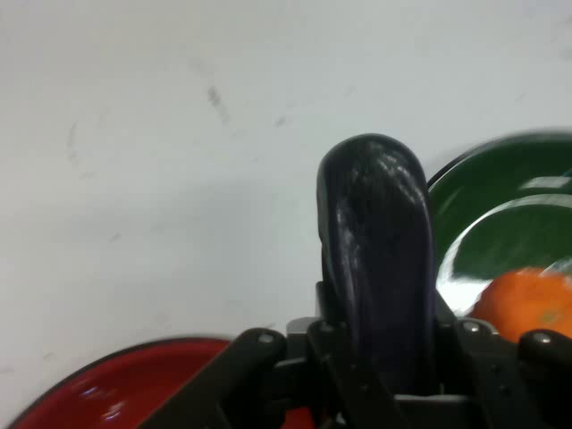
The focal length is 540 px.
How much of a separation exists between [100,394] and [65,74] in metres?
0.26

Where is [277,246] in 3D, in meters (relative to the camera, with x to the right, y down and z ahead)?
(-0.006, 0.021, 0.354)

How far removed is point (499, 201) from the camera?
35.9 centimetres

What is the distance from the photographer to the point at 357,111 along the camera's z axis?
0.41 metres

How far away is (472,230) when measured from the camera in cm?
35.3

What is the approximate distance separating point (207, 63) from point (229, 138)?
7.8 cm

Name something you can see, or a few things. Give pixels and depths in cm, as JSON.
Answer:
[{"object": "eggplant", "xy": [381, 259], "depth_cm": 15.2}, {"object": "red plate", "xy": [116, 393], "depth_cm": 30.6}]

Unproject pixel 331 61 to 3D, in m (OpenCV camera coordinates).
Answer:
(0.035, -0.121, 0.430)

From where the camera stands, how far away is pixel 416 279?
0.15 metres

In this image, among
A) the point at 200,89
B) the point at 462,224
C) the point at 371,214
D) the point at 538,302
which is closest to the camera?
the point at 371,214

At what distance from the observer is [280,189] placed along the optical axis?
37.5 cm

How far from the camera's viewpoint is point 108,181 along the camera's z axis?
385 mm

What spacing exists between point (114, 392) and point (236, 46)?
0.917 feet

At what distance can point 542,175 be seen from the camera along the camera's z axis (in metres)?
0.36

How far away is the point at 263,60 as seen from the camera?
433mm

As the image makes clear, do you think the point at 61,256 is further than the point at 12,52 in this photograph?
No

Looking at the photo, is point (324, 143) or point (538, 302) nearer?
point (538, 302)
